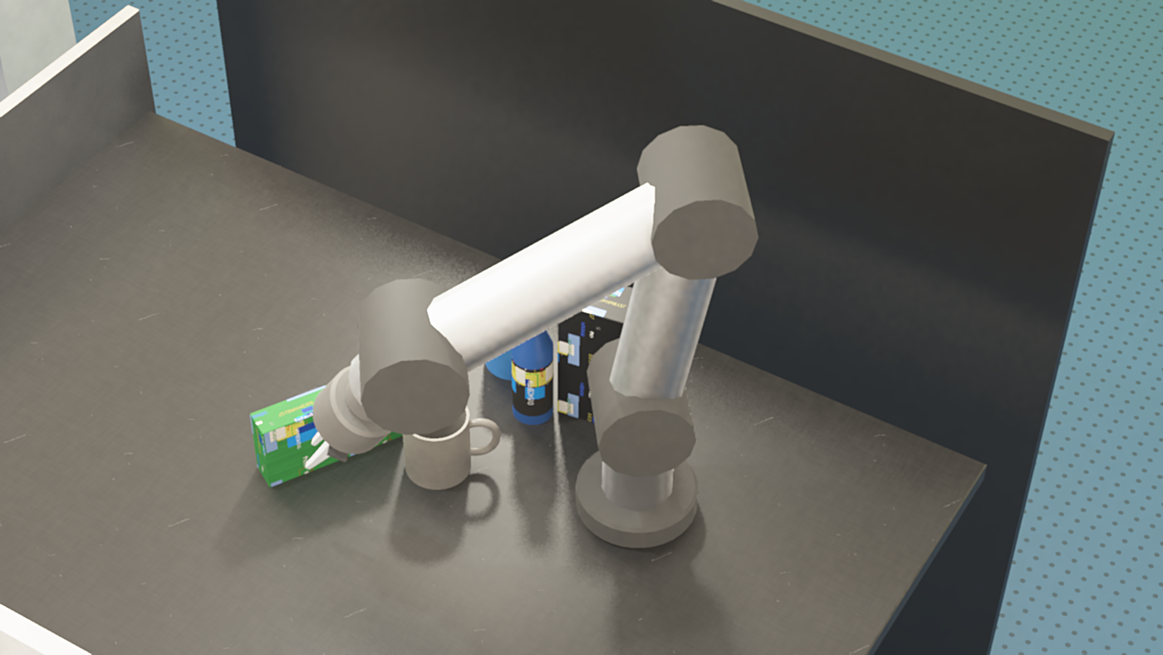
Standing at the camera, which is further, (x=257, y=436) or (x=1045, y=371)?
(x=1045, y=371)

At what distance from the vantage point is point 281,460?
249.9 centimetres

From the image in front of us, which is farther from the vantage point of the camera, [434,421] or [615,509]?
[615,509]

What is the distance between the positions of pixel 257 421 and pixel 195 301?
1.114 feet

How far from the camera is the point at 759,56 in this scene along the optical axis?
261.4cm

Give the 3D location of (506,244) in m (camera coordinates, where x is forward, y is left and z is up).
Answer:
(3.096, 0.111, 0.122)

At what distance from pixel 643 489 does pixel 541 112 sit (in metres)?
0.68

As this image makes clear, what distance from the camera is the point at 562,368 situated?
8.390 ft

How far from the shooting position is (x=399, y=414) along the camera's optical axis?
7.026 feet

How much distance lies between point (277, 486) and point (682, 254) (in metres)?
0.65

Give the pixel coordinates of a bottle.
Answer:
(533, 379)

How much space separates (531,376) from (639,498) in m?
0.21

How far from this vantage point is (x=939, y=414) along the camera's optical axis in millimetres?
2829

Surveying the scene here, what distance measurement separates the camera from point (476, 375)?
2659mm

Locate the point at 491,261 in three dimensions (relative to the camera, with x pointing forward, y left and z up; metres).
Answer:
(2.812, 0.120, 0.088)

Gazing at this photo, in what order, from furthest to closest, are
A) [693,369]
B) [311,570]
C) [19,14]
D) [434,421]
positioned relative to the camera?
1. [19,14]
2. [693,369]
3. [311,570]
4. [434,421]

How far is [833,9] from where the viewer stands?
4.51 metres

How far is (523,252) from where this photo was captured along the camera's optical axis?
2164mm
